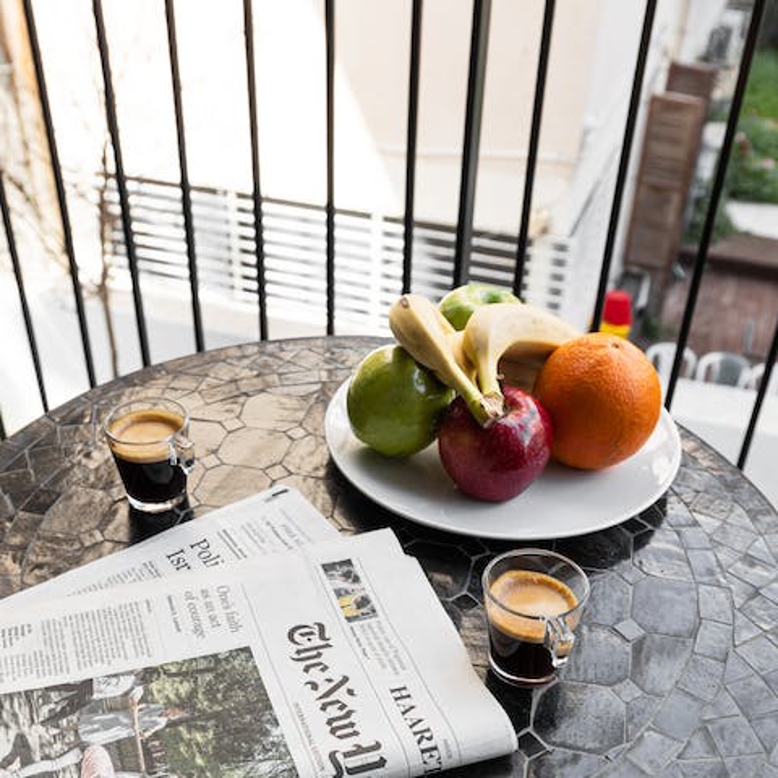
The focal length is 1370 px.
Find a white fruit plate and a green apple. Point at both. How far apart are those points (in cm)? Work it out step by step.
White fruit plate: pixel (519, 514), depth: about 92.8 cm
Green apple: pixel (396, 402), depth: about 93.5 cm
Difference in the image plane: about 11.3 cm
Depth difference = 93.5 - 92.8 = 0.7 cm
Distance = sqrt(difference in the image plane^2 + depth difference^2) = sqrt(11.3^2 + 0.7^2) = 11.3 cm
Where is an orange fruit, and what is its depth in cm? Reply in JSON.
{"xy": [598, 399], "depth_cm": 92.7}
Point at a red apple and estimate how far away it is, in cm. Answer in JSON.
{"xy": [496, 448], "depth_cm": 90.2}
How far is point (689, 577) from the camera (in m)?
0.907
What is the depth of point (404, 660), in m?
0.824
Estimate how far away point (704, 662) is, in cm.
84.3
